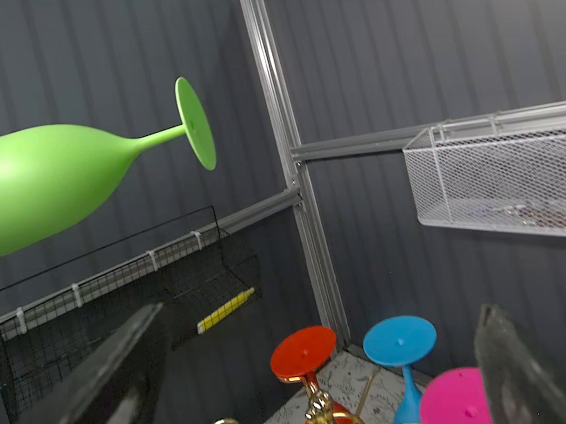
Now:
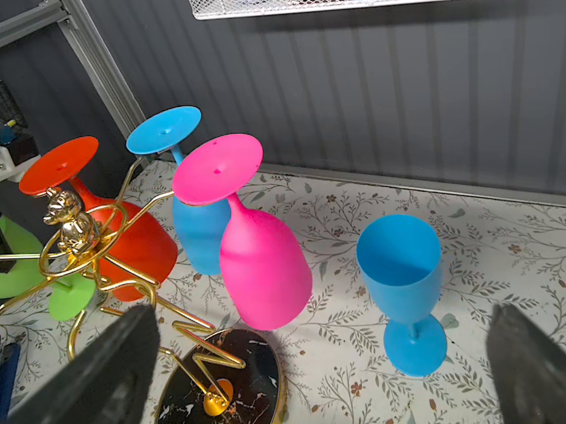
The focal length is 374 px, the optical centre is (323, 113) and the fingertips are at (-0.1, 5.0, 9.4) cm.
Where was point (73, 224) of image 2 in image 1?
out of view
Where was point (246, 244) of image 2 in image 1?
out of view
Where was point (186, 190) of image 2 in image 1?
out of view
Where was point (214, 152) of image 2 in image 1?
[462, 387]
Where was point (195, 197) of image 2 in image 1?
out of view
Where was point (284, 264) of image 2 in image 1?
out of view
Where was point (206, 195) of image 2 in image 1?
out of view
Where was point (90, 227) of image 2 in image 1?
out of view
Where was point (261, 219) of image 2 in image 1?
out of view
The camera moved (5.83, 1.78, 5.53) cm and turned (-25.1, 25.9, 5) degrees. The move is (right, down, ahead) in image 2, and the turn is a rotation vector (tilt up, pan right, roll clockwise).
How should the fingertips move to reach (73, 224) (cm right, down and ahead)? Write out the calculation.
Match in image 1: out of view, so can't triangulate
Depth ≈ 28.4 cm
Right of the camera ≈ -19.0 cm
Down from the camera ≈ 7.9 cm
From the fingertips = (right, down, depth) - fingertips = (-19.0, 7.9, 28.4) - (-0.1, 5.0, 9.4) = (-18.9, 2.9, 19.0) cm
If I closed now, would that point be between the fingertips? no
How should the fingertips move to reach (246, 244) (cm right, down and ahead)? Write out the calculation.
Match in image 1: out of view, so can't triangulate
Depth ≈ 33.2 cm
Right of the camera ≈ -6.8 cm
Down from the camera ≈ 10.9 cm
From the fingertips = (right, down, depth) - fingertips = (-6.8, 10.9, 33.2) - (-0.1, 5.0, 9.4) = (-6.7, 5.9, 23.8) cm
If I closed now, would that point be between the fingertips? no
